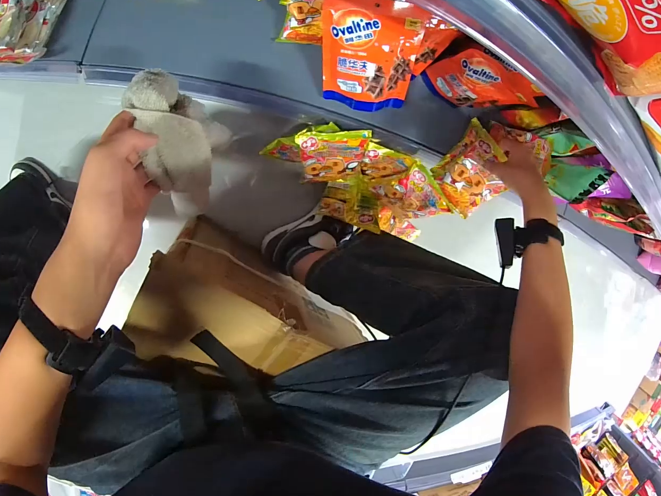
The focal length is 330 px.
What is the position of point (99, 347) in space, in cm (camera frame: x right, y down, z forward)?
(-19.7, 8.5, 21.8)

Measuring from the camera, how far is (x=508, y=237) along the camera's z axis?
0.42 meters

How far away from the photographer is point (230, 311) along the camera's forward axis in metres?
0.43

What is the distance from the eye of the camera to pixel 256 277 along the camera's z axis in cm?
56.3

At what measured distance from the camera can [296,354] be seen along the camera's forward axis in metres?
0.48

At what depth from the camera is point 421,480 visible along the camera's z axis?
104.8 cm

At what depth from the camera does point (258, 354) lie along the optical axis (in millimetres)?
464

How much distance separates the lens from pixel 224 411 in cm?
36.2

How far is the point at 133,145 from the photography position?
21.4cm

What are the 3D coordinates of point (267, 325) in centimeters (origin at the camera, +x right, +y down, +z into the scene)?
(-8.9, 11.2, 45.4)

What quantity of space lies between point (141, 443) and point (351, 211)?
1.779ft

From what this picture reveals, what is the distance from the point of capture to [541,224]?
37.3 centimetres

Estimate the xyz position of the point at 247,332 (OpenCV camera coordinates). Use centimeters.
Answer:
(-11.9, 12.1, 44.6)
